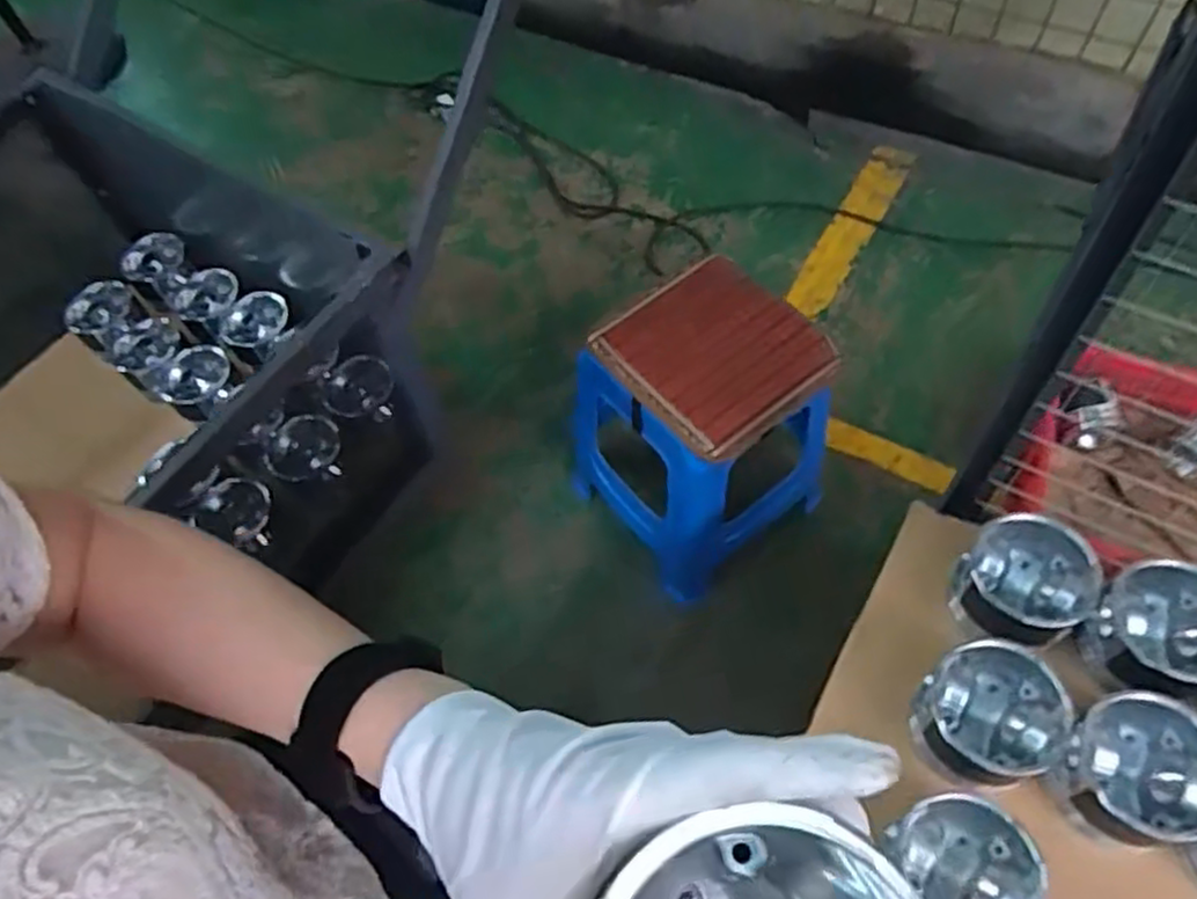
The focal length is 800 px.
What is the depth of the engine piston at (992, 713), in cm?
72.4
